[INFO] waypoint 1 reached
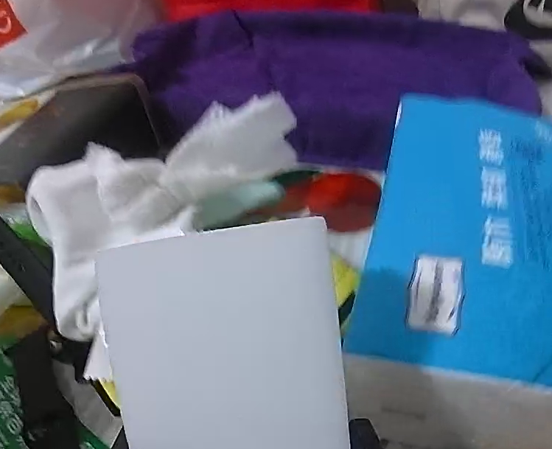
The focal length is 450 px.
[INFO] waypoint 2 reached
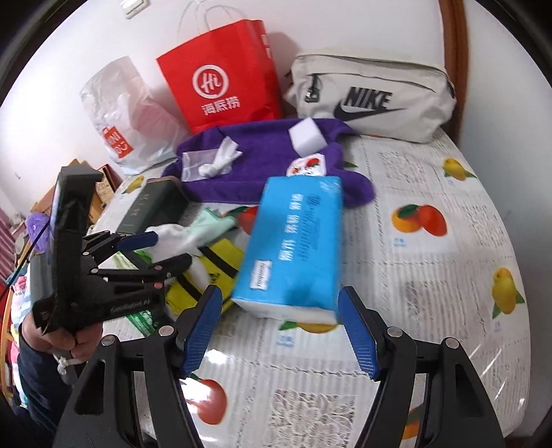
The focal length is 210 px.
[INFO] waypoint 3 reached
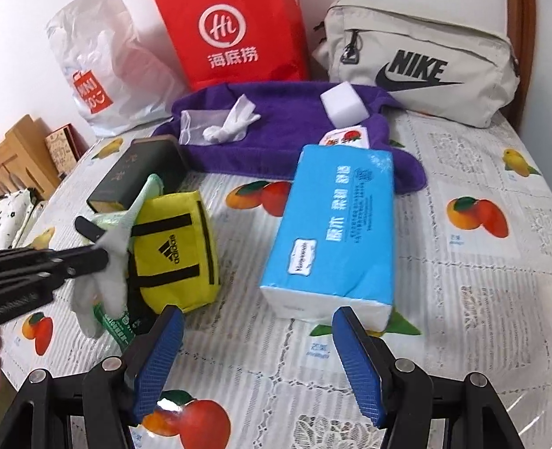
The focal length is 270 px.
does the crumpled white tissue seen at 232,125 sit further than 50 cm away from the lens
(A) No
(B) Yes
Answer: (A) No
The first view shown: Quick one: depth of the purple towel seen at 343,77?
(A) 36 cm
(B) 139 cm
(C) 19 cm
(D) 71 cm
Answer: (A) 36 cm
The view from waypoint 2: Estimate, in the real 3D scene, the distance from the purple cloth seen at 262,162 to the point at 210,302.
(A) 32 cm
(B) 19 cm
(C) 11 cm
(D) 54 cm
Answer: (A) 32 cm
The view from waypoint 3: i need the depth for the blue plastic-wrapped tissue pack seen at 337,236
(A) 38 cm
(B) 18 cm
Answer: (B) 18 cm
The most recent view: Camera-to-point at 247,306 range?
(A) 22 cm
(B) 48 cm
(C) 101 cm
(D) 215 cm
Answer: (A) 22 cm
